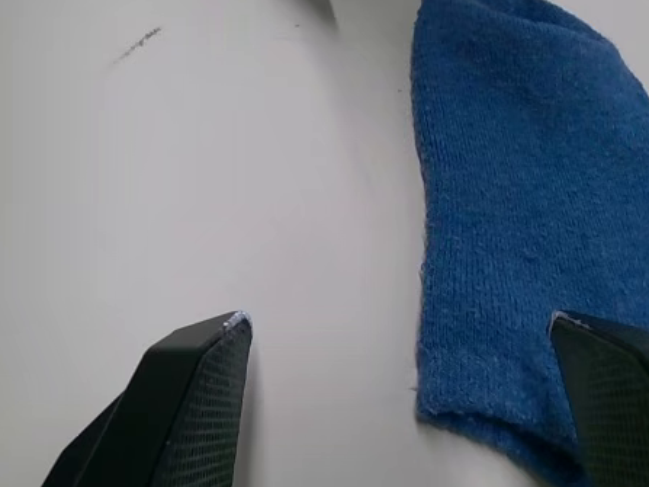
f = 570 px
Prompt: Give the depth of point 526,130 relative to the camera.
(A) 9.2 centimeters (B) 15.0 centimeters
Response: (B)

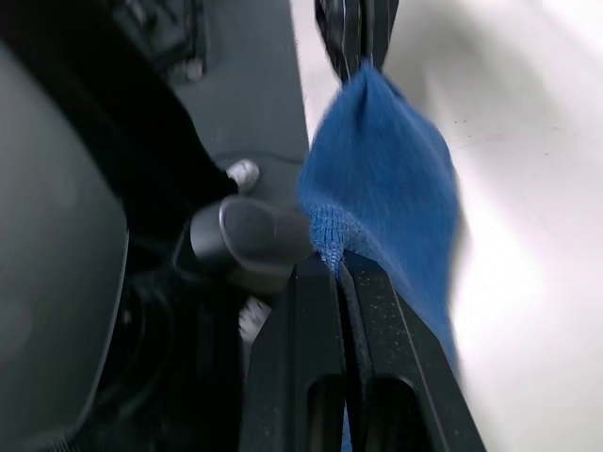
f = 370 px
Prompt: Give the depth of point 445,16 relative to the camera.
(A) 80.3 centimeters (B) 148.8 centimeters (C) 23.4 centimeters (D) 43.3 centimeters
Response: (C)

